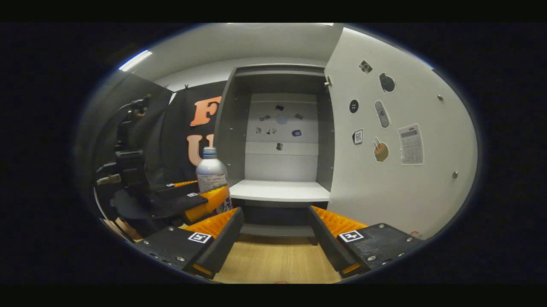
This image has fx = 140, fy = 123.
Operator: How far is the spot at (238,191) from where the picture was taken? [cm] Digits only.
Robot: 48.0
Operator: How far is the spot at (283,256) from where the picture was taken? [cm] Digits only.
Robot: 43.0
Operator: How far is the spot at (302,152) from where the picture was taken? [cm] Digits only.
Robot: 71.2
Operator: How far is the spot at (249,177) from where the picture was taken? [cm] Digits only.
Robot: 72.6
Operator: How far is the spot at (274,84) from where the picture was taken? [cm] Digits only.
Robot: 61.1
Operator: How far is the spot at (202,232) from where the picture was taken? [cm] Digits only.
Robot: 8.1
